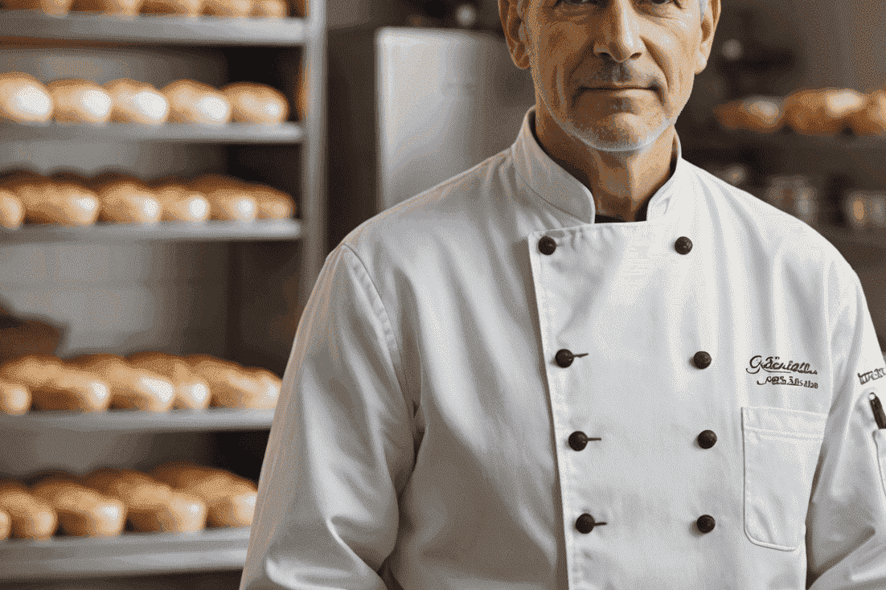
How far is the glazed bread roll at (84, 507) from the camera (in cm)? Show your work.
Edge pixels: (30, 487), (123, 526)
Actual size ≈ 25.1 cm
Size in the image = √((123 − 30)² + (526 − 487)²) = 101 px
Focal length ≈ 1560 px
Distance from the camera = focal length × actual size / size in the image = 1560 × 25.1 / 101 = 387.7 cm
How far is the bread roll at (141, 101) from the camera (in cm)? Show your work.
Edge pixels: (111, 101), (167, 101)
Actual size ≈ 14.5 cm
Size in the image = 167 − 111 = 56 px
Distance from the camera = focal length × actual size / size in the image = 1560 × 14.5 / 56 = 403.9 cm
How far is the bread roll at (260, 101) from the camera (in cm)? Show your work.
Edge pixels: (229, 102), (288, 102)
Actual size ≈ 15.9 cm
Size in the image = 288 − 229 = 59 px
Distance from the camera = focal length × actual size / size in the image = 1560 × 15.9 / 59 = 420.4 cm
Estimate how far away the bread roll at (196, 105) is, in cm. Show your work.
Edge pixels: (166, 99), (230, 104)
Actual size ≈ 16.7 cm
Size in the image = √((230 − 166)² + (104 − 99)²) = 64 px
Distance from the camera = focal length × actual size / size in the image = 1560 × 16.7 / 64 = 407.1 cm
